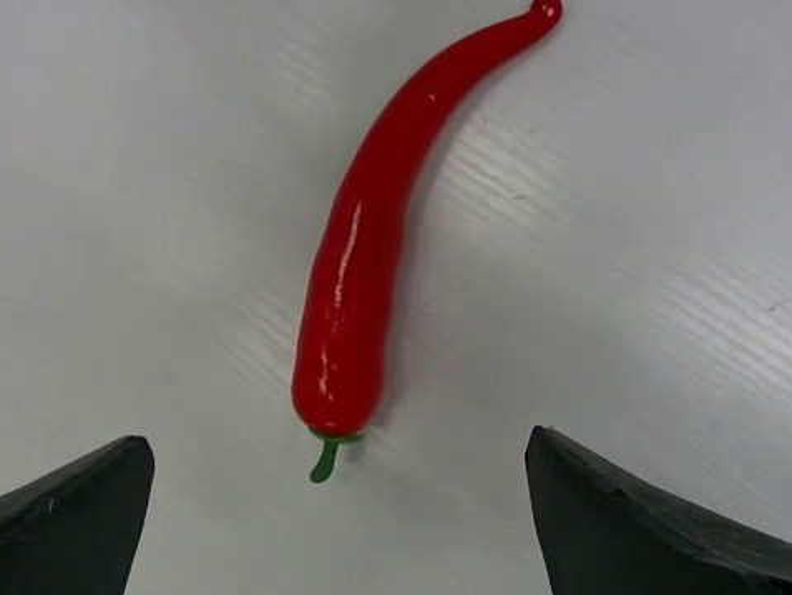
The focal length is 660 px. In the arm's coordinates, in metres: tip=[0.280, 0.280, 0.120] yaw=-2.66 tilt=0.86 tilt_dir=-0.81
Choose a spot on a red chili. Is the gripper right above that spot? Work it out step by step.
Red chili: pixel (341, 363)
Spot straight below the gripper: (423, 404)
Error right in the image ≈ -0.021 m
Error up in the image ≈ 0.016 m
Image right, in the arm's axes = (cos(yaw), sin(yaw)) = (cos(-2.66), sin(-2.66)) = (-0.886, -0.463)
Image up, in the arm's axes = (-sin(yaw), cos(yaw)) = (0.463, -0.886)
Move = error right × image right + error up × image up = -0.021 × (-0.886, -0.463) + 0.016 × (0.463, -0.886) = (0.026, -0.004) m
Target = tip + move = (0.280, 0.280) + (0.026, -0.004) = (0.306, 0.276) m
Distance to move = √(0.026² + (-0.004)²) = 0.026 m
Lined up (within 0.02 m)? 0.026 ≥ 0.02, so no
